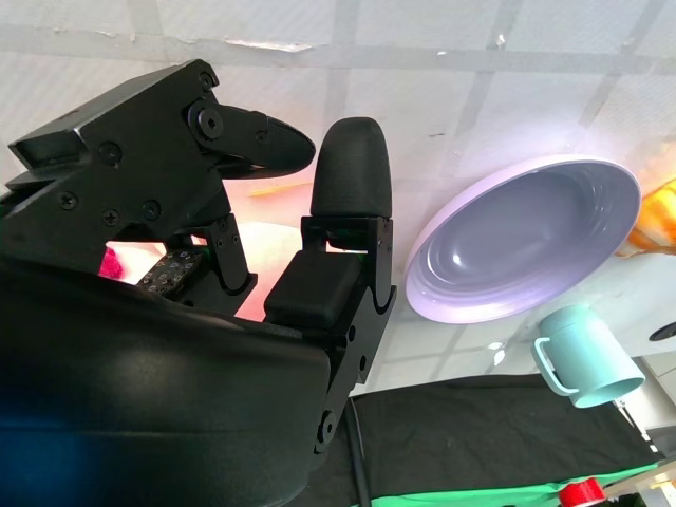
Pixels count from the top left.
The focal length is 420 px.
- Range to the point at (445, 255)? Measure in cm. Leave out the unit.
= 35.7
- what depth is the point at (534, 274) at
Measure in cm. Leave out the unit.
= 39.4
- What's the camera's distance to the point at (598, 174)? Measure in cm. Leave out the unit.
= 29.1
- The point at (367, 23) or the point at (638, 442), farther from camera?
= point at (638, 442)
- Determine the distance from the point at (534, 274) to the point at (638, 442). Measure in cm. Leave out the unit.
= 87.0
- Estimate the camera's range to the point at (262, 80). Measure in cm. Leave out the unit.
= 21.8
